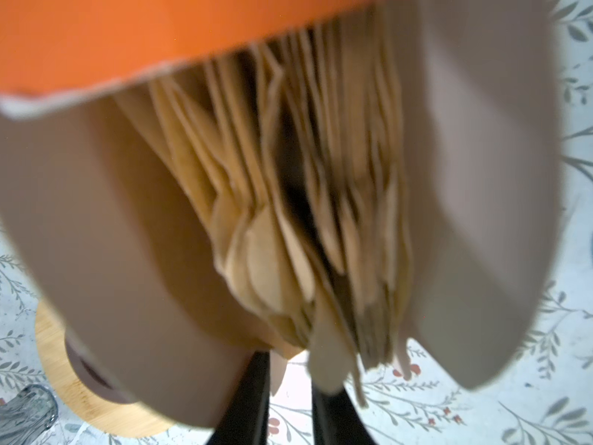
From the lens, the surface at (582, 326) is about 13.0 cm away.
Looking through the camera, the surface at (552, 262) is about 12.6 cm away.
The distance between the lens and the surface at (559, 379) is 13.4 cm.
The z-distance from the camera to the surface at (231, 389) is 7.2 cm.
Along the camera's viewing axis, the surface at (567, 383) is 13.4 cm out.
